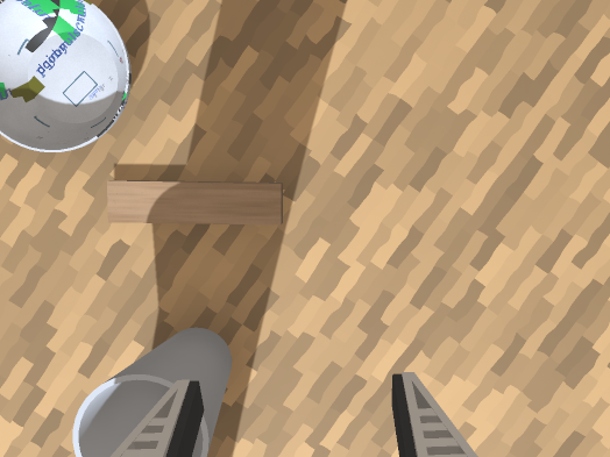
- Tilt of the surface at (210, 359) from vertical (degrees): 6
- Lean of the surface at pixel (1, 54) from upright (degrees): 36
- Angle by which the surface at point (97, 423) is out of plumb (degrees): 6
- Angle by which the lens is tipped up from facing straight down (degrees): 10
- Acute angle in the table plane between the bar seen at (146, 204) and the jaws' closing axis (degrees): 2
